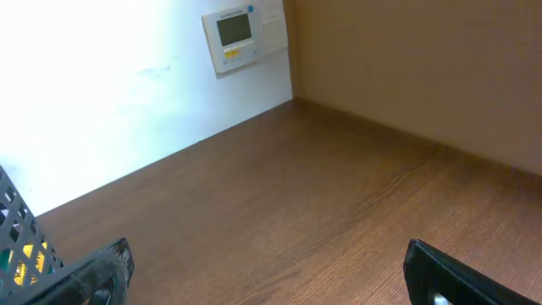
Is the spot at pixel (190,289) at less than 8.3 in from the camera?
No
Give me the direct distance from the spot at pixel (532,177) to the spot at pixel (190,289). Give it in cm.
51 cm
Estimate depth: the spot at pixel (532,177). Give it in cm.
41 cm
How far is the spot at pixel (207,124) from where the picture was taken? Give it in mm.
661 mm
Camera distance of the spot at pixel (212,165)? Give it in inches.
22 in
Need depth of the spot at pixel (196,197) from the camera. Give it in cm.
49 cm
